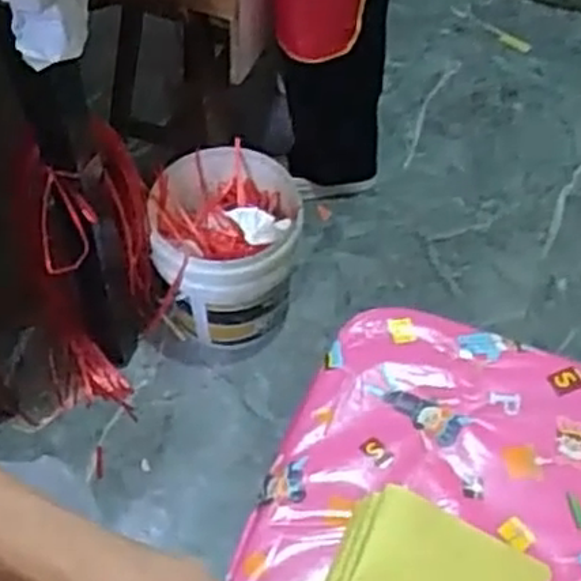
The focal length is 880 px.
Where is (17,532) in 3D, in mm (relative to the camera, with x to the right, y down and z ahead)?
(-114, 101, 364)

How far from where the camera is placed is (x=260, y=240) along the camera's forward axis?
4.472 feet

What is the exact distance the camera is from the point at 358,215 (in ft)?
5.474

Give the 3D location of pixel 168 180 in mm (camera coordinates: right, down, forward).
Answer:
(-200, -180, 1423)

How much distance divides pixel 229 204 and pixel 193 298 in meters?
0.180

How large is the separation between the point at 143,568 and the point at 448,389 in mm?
343

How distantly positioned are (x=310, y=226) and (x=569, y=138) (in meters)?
0.563

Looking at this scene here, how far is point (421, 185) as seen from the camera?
66.62 inches

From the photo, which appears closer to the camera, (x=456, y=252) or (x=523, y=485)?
(x=523, y=485)

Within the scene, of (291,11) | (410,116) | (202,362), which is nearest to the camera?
(291,11)

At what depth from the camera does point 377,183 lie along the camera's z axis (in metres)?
1.720

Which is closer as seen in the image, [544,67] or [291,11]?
[291,11]

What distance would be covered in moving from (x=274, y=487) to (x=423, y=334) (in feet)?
0.556

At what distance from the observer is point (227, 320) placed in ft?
4.750

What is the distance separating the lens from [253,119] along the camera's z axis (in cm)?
182.2

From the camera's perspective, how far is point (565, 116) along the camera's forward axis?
5.958ft

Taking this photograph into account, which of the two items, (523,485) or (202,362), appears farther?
(202,362)

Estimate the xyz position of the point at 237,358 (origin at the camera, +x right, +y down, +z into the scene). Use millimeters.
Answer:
(-92, 117, 1522)

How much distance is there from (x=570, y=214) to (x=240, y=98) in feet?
2.258

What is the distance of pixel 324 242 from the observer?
1.642 meters

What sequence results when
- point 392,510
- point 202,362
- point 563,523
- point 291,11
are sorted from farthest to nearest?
point 202,362, point 291,11, point 563,523, point 392,510

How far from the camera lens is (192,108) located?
177.9cm

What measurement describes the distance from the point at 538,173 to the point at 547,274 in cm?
23.3
